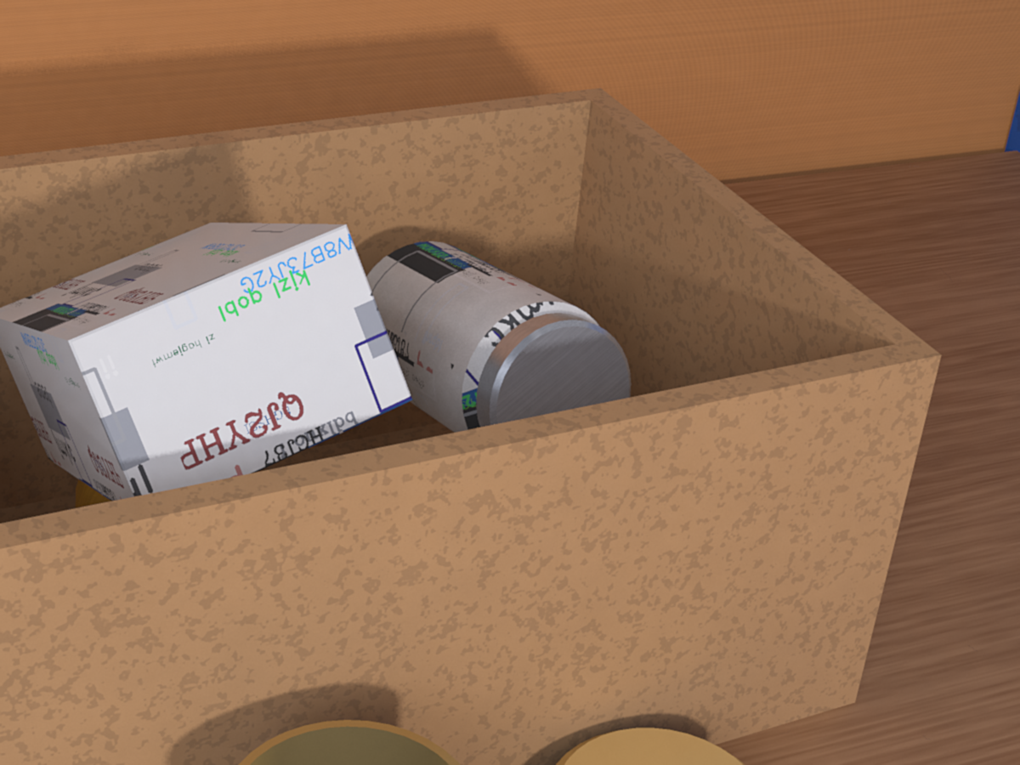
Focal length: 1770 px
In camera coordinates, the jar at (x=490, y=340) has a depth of 68.8 cm.
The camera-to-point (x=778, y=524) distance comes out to 66.1 cm.
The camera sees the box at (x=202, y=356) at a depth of 57.7 cm.
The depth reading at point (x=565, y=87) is 110.2 cm.
